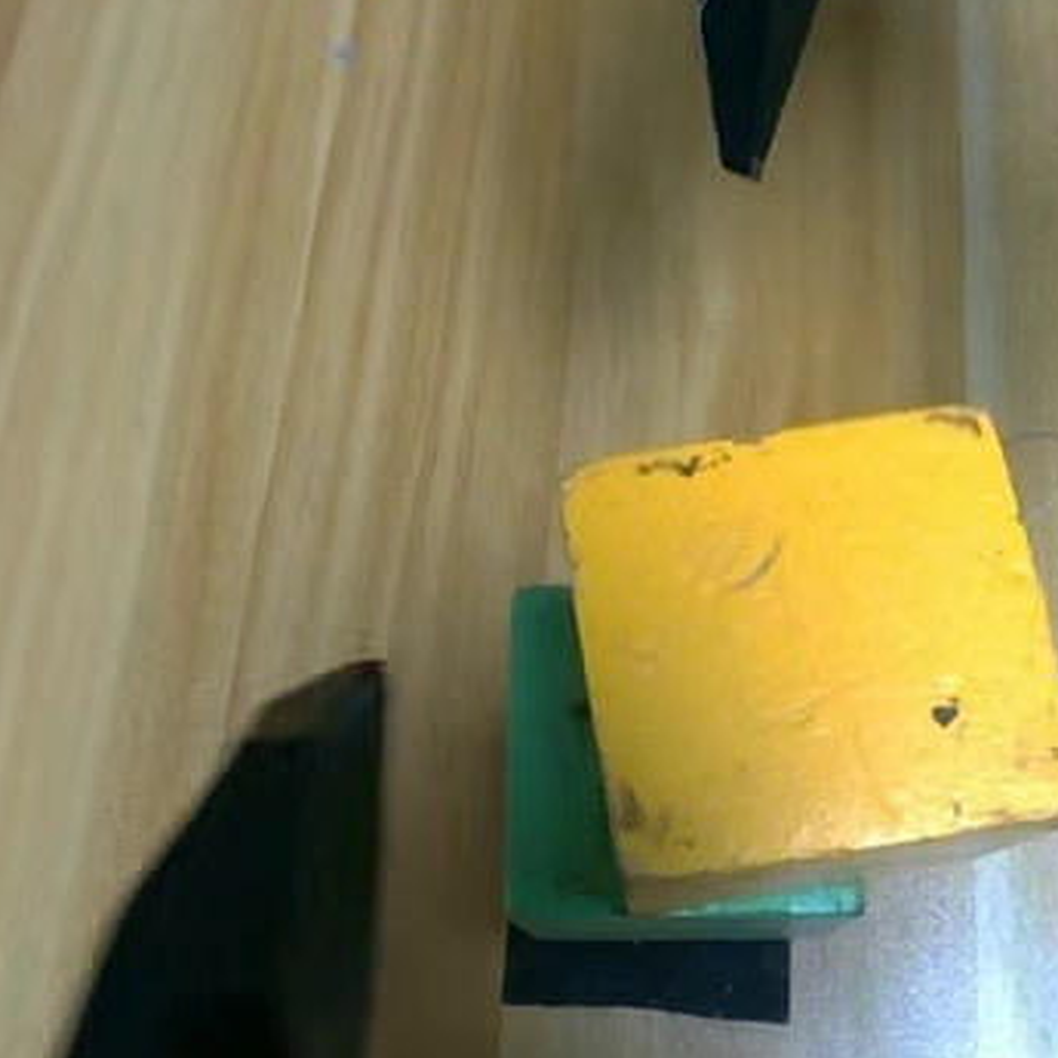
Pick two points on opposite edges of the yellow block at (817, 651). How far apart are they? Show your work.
Physical size ≈ 4.4 cm
Opposite edges: (592, 691), (1046, 611)
Size in the image = √((1046 − 592)² + (691 − 611)²) = 461 px
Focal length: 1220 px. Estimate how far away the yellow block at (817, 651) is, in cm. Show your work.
Depth = focal length × physical size ÷ size in the image = 1220 × 4.4 ÷ 461 = 11.6 cm
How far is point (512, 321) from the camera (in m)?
0.25
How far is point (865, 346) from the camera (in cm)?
24.2
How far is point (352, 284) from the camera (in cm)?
25.1
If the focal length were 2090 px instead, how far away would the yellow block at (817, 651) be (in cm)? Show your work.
Depth = focal length × physical size ÷ size in the image = 2090 × 4.4 ÷ 461 = 19.9 cm
